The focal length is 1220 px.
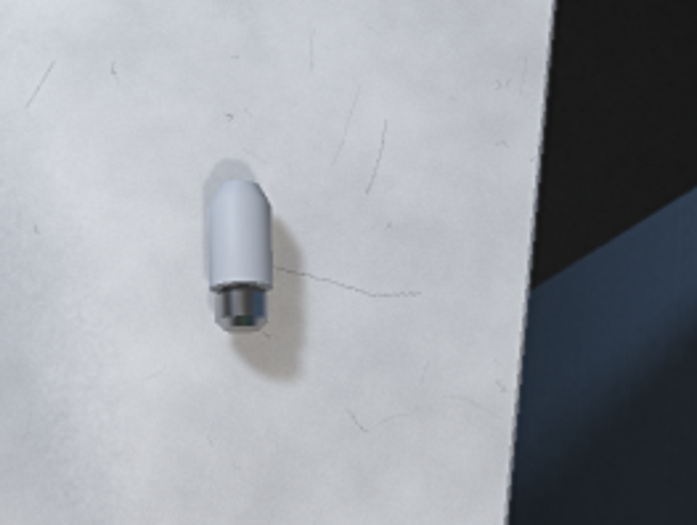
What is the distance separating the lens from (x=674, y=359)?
2.665 feet

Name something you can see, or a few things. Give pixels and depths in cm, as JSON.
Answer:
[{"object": "plug", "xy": [239, 255], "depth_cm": 40.0}]

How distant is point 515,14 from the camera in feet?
1.535

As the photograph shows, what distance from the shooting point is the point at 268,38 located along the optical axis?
444mm

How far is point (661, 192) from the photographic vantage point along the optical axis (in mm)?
1463

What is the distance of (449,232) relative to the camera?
1.445 ft
